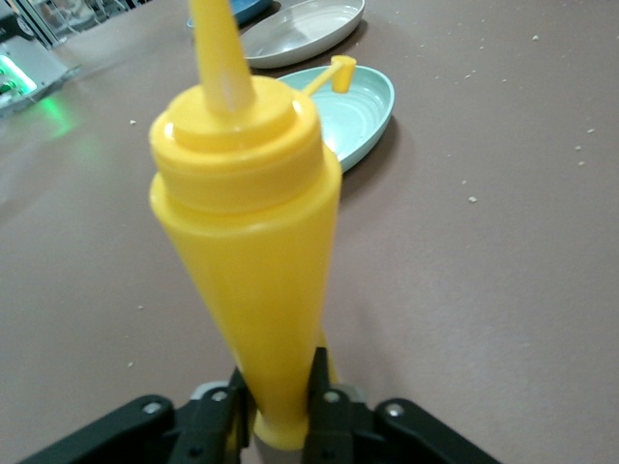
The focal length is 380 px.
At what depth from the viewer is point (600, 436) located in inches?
5.54

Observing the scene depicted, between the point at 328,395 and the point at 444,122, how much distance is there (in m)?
0.258

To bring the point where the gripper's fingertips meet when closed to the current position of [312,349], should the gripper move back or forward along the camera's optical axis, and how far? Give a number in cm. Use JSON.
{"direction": "back", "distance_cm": 4.5}

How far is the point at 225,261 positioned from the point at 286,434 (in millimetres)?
106

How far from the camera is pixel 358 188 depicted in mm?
284

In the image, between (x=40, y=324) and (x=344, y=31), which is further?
(x=344, y=31)

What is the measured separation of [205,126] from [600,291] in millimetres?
195

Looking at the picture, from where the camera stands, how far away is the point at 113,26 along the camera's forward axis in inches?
49.04

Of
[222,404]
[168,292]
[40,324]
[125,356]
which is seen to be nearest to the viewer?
[222,404]

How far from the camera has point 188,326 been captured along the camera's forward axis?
9.59 inches

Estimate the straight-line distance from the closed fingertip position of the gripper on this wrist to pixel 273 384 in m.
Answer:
0.044

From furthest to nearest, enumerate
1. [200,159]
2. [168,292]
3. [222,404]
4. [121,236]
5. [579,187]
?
[121,236] > [168,292] > [579,187] > [222,404] > [200,159]

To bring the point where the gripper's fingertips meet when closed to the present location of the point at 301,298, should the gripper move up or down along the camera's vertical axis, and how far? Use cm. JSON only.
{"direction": "up", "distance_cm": 4.3}

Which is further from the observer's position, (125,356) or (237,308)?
(125,356)

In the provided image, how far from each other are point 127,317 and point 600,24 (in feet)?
1.525

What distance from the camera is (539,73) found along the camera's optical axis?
31.0 centimetres

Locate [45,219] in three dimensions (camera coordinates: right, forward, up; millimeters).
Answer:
(-298, 416, 15)

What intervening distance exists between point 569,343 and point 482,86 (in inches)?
9.45

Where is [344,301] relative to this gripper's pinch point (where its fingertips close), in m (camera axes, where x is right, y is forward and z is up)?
(0.030, 0.054, 0.020)

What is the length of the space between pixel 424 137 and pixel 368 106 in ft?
0.223

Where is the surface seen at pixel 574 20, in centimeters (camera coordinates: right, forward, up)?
(24.7, 35.0, 20.1)

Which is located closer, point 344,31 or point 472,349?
point 472,349

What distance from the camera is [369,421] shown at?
0.112 m

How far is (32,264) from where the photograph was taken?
0.359 meters

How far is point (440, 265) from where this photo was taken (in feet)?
0.703

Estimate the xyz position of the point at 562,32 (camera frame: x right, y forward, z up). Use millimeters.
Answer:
(231, 342, 185)

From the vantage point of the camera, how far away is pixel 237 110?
7.2cm
